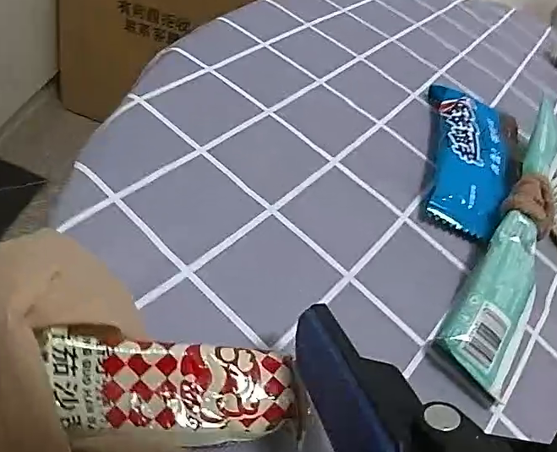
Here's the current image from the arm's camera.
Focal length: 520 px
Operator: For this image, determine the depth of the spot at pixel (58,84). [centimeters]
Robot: 116.5 cm
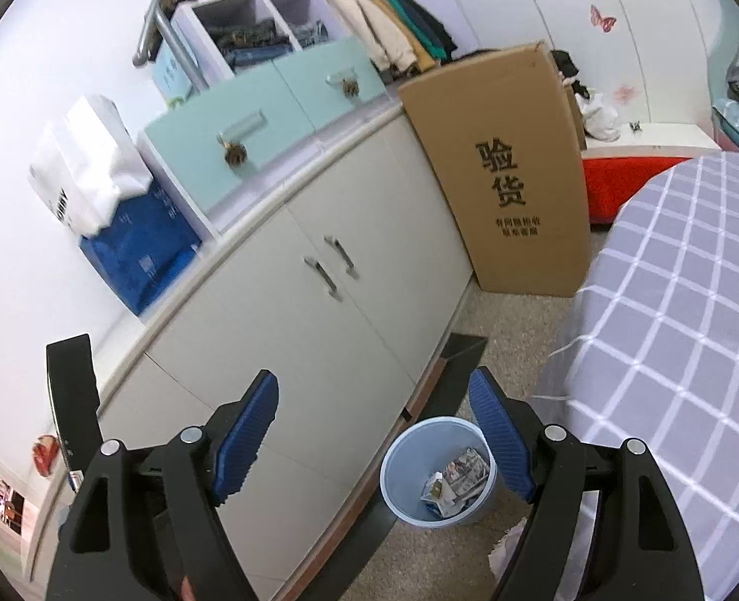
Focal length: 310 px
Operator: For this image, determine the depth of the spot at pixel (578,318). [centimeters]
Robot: 16.7 cm
